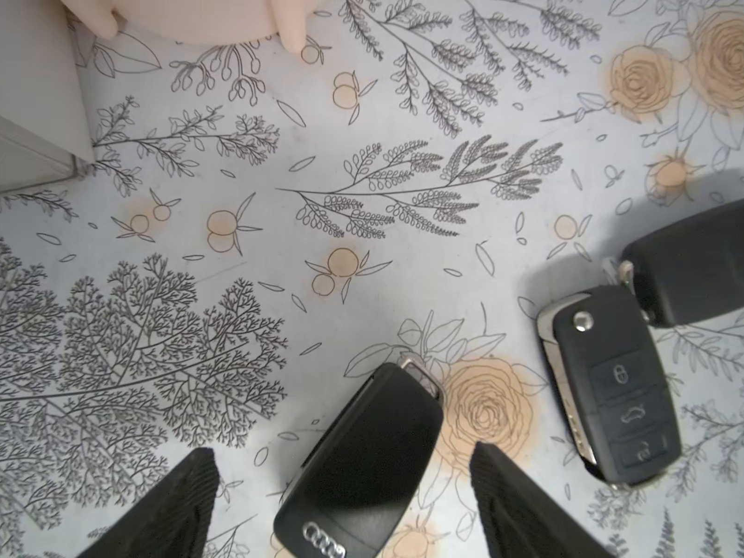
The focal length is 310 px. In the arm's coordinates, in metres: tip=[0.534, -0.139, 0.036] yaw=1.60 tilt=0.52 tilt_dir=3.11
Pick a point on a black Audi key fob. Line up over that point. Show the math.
Black Audi key fob: pixel (362, 449)
Going straight down, the gripper lands at: (338, 456)
Offset right in the picture ≈ 0.007 m
Offset up in the picture ≈ 0.002 m
Picture right, in the arm's axes = (cos(yaw), sin(yaw)) = (cos(1.60), sin(1.60)) = (-0.029, 1.000)
Picture up, in the arm's axes = (-sin(yaw), cos(yaw)) = (-1.000, -0.029)
Move = offset right · picture right + offset up · picture up = 0.007 · (-0.029, 1.000) + 0.002 · (-1.000, -0.029) = (-0.002, 0.007) m
New position = tip + move = (0.534, -0.139) + (-0.002, 0.007) = (0.532, -0.132) m
Distance to move = √((-0.002)² + 0.007²) = 0.007 m
Lined up to begin with (within 0.02 m)? 0.007 < 0.02, so yes
